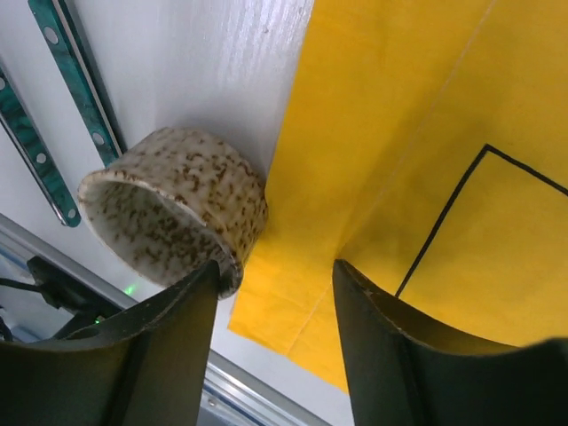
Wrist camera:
The cup at pixel column 178, row 203, left of the hand or right of it?
Answer:
left
Is the separation between the cloth at pixel column 419, row 170 and the tool tip below 15 cm? Answer yes or no.
Answer:
yes
How far back from the lens is the cup at pixel column 178, row 203?
Answer:
about 11.2 cm
